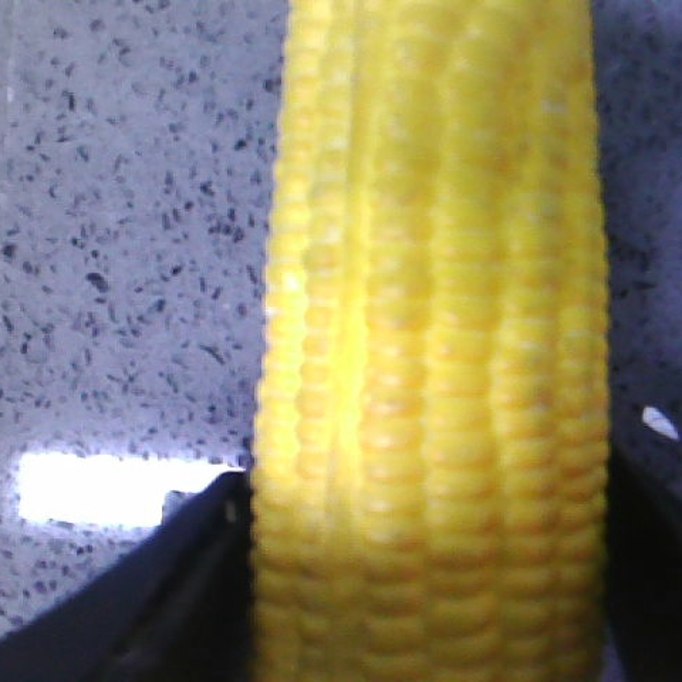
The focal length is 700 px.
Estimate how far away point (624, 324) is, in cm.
12.9
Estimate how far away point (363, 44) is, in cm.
8.8
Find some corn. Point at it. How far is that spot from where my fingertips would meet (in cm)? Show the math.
Where the fingertips would meet: pixel (429, 516), depth ≈ 11.7 cm
Corn: pixel (434, 415), depth ≈ 8.4 cm
Ahead = object depth - fingertip depth = 8.4 - 11.7 = -3.3 cm
Right of the fingertips ≈ 0.0 cm
Down from the fingertips ≈ -2.1 cm
Straight-line distance = √(ahead² + right² + down²) = √((-3.3)² + 0.0² + (-2.1)²) = 3.9 cm
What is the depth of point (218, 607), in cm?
9.7
